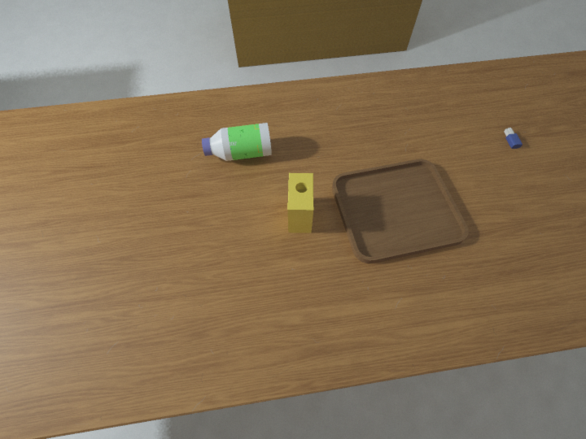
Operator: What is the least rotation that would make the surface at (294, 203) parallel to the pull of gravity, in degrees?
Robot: 90°
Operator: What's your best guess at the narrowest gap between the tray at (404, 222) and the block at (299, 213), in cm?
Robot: 4 cm
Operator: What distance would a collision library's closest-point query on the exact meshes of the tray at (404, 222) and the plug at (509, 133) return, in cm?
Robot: 16 cm
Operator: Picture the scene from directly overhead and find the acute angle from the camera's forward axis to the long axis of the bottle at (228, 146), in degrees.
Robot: 81°
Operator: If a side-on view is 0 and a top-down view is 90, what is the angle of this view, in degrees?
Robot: 61°
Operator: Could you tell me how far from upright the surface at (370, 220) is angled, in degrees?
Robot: 90°
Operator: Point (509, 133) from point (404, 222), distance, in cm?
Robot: 29 cm
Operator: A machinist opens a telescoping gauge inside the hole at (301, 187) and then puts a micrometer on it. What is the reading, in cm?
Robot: 2 cm
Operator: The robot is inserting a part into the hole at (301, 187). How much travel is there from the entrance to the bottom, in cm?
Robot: 2 cm
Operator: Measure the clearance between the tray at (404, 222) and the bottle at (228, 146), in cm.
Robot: 12 cm
